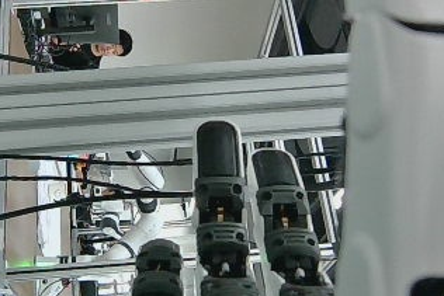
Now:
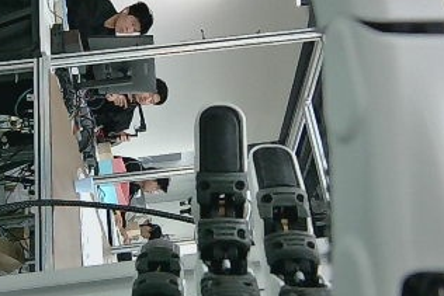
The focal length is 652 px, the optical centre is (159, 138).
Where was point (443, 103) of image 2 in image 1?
moved
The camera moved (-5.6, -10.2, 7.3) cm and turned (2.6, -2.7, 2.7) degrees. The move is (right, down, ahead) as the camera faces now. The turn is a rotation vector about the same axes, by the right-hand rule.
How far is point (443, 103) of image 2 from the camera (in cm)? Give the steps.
In image 1: it moved, so can't triangulate
Depth ~ 10.3 cm
